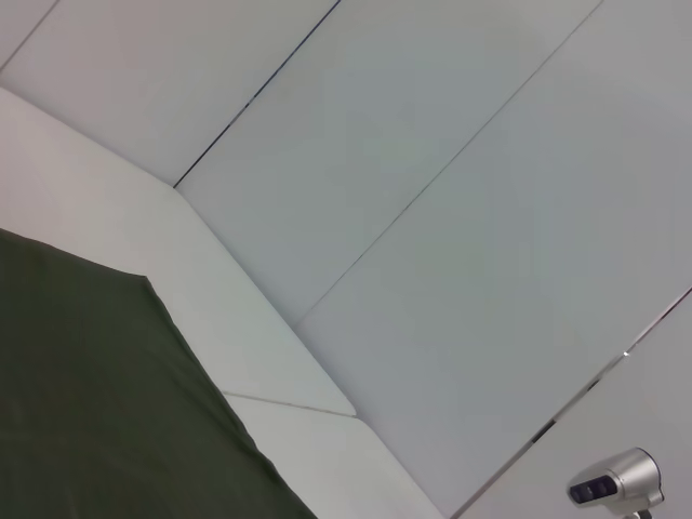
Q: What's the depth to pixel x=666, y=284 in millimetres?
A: 863mm
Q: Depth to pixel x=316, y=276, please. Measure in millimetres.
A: 1094mm
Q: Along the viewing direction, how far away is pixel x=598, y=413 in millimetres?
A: 861mm
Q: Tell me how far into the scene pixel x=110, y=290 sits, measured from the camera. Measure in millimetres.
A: 653mm
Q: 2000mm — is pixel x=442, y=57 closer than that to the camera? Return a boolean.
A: true
